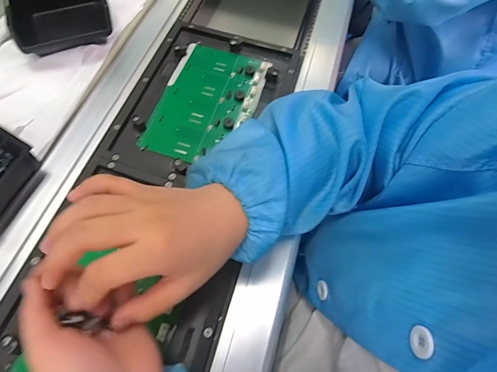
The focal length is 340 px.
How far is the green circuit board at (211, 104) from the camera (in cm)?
43.8
